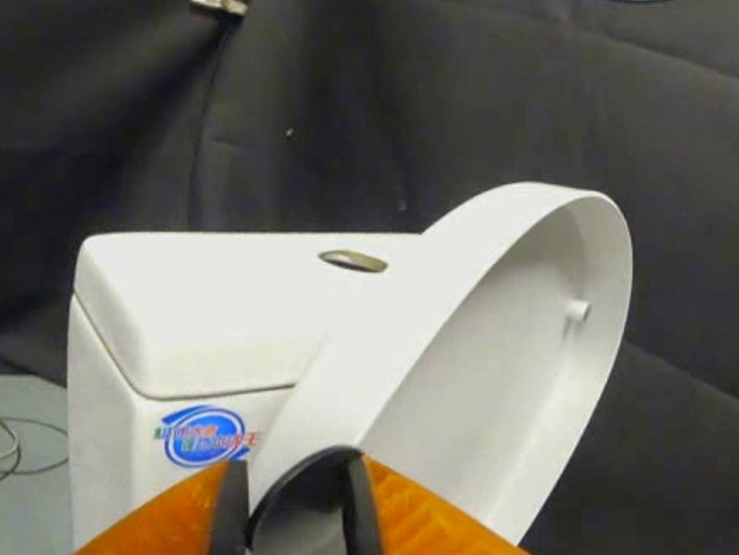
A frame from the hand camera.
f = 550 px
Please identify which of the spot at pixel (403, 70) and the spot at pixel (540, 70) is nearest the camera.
the spot at pixel (540, 70)
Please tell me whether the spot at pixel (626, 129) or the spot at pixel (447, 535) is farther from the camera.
the spot at pixel (626, 129)
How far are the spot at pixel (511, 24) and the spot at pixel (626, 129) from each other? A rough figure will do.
10 inches
